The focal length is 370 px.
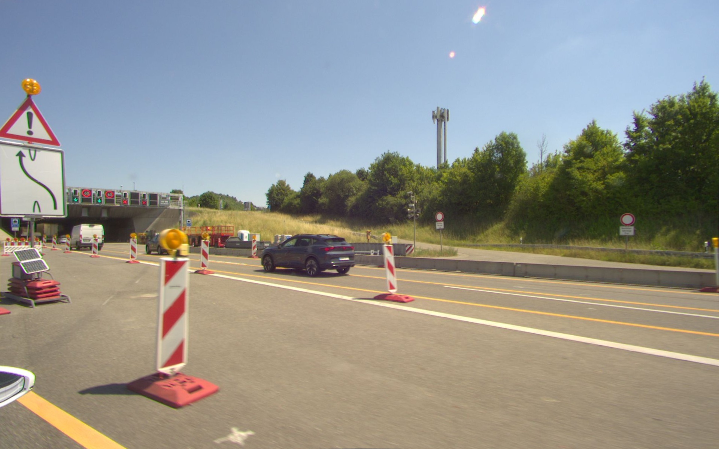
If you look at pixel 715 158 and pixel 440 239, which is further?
pixel 440 239

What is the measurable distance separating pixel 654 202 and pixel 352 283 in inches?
1135

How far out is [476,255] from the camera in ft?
100

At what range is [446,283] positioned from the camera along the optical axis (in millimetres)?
11811

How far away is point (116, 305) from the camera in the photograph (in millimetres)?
7719

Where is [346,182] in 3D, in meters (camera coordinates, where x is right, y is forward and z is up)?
(-2.50, 70.49, 9.10)

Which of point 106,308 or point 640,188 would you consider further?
point 640,188

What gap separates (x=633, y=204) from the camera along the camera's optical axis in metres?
29.3

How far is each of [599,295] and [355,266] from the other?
7379mm

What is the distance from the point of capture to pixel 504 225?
4047 centimetres

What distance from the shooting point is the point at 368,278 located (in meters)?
12.8

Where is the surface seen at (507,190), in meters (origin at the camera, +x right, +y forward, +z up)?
(17.09, 42.54, 4.60)

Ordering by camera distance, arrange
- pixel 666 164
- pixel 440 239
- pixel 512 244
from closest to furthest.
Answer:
pixel 666 164
pixel 512 244
pixel 440 239

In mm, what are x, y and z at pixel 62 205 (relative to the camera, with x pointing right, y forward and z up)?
(-7346, 9080, 623)

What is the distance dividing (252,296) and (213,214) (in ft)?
238

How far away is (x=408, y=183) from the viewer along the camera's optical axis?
58472 mm

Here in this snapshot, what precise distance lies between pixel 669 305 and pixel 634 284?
4.31 m

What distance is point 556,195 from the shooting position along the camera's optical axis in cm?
3449

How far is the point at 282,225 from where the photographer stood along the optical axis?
5667 cm

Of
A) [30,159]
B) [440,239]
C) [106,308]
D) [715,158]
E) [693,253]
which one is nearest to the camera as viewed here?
[106,308]

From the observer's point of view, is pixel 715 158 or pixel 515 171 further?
pixel 515 171

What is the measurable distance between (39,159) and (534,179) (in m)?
43.0

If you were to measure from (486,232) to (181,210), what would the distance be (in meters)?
57.3
